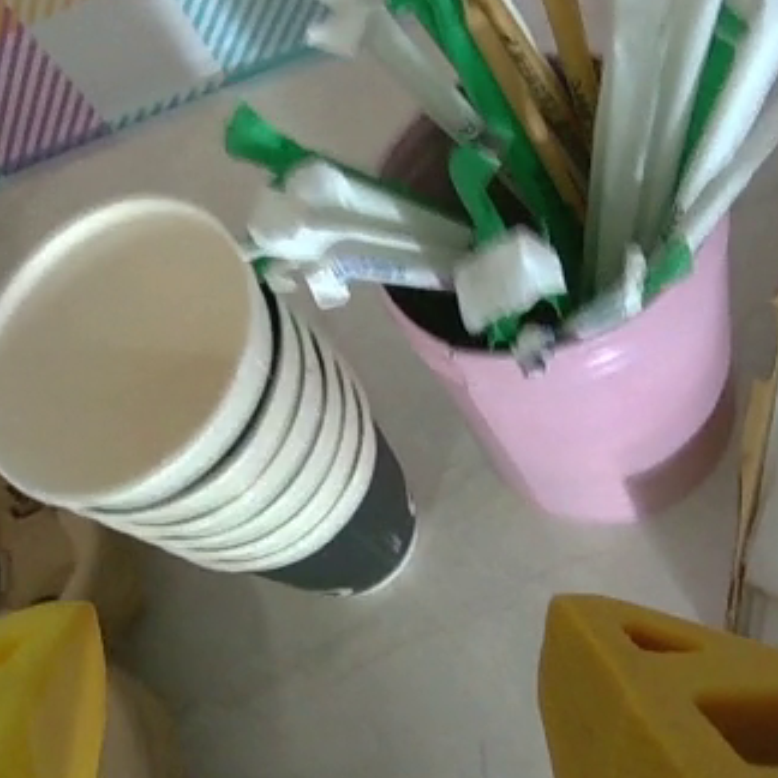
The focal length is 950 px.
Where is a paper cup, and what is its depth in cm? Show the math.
Position in the image: (118, 370)
Endpoints: (6, 476), (236, 245)
Apparent span = sqrt((236 - 6)**2 + (476 - 245)**2) = 326 px
Real span ~ 8.5 cm
Distance = focal length * real span / apparent span = 950 * 8.5 / 326 = 24.8 cm
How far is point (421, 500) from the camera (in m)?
0.405
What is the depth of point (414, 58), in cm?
27.8
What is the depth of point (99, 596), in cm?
36.6
